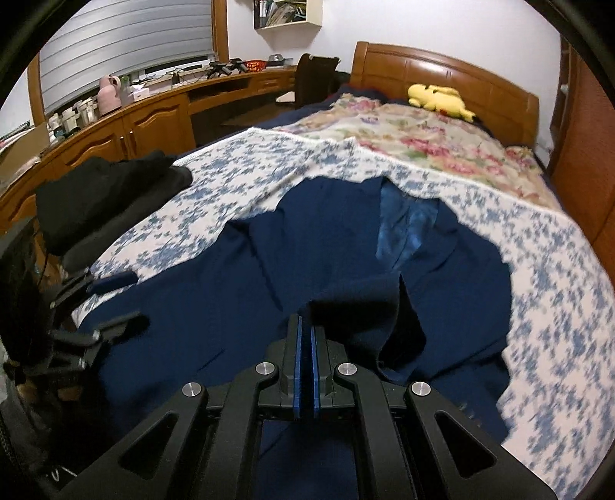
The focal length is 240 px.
camera range to pixel (504, 184): 510 millimetres
lens-to-pixel (206, 95) distance: 1109 millimetres
distance from pixel (327, 417) to pixel (357, 374): 18 millimetres
camera proximity pixel (345, 409) vs pixel (483, 125): pixel (345, 409)
more distant: pixel (327, 417) or pixel (115, 149): pixel (115, 149)
